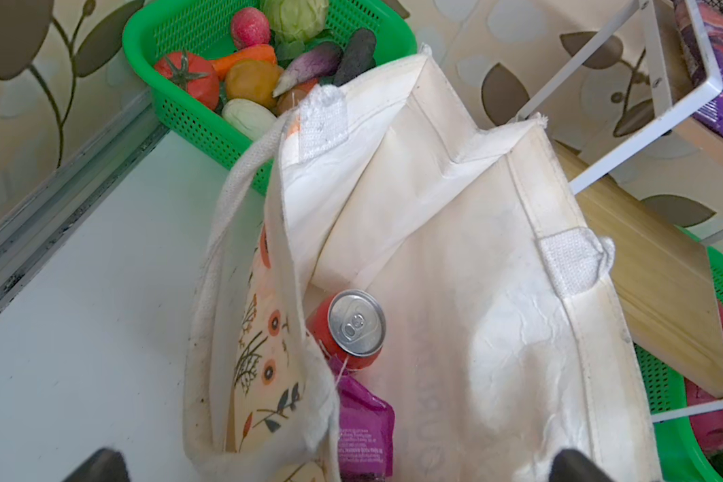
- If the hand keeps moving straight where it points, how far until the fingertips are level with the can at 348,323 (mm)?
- 238 millimetres forward.
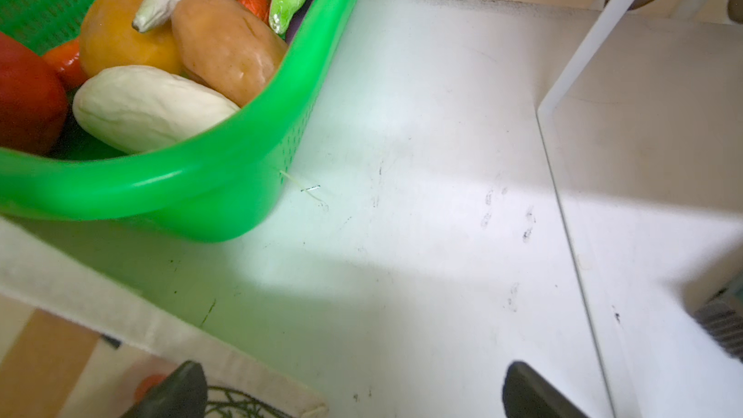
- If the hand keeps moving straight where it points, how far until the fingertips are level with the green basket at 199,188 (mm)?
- 22 millimetres forward.
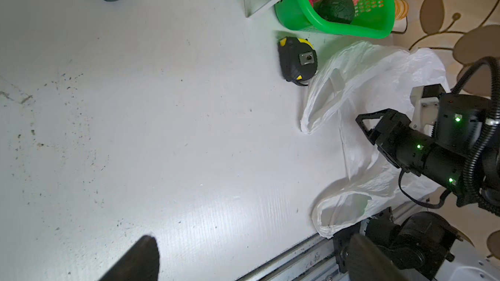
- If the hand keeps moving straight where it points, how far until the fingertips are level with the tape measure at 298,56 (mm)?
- 352 millimetres forward.
